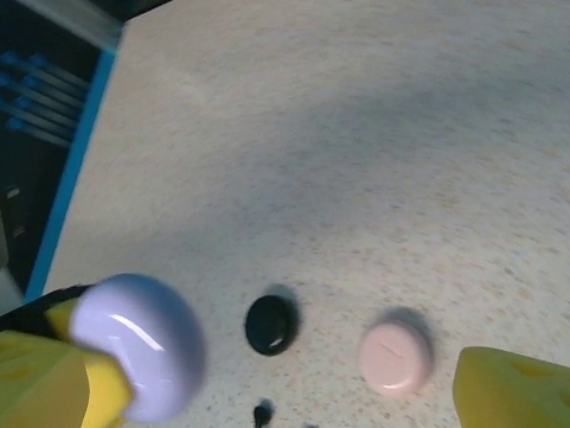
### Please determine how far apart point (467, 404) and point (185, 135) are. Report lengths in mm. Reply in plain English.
That's roughly 508 mm.

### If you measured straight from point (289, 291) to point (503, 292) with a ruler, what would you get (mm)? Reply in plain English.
That's roughly 167 mm.

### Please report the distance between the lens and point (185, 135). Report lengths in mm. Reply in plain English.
Looks like 557 mm.

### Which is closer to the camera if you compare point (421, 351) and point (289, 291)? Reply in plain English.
point (421, 351)

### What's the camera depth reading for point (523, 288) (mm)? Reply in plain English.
The camera is 292 mm from point (523, 288).

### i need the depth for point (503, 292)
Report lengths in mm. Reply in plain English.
299 mm.

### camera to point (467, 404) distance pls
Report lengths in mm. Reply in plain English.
Roughly 92 mm.

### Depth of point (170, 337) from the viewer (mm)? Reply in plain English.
Roughly 136 mm from the viewpoint.

